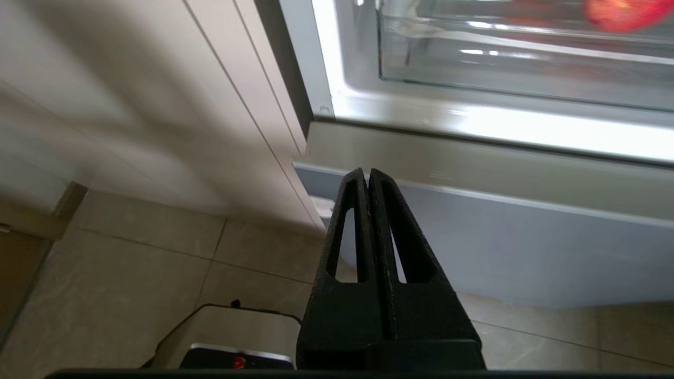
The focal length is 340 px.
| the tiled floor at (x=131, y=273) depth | 119.9 centimetres |
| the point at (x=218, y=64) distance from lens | 38.0 centimetres |
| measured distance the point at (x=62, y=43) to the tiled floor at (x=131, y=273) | 101.7 centimetres |
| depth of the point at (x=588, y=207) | 34.2 centimetres |
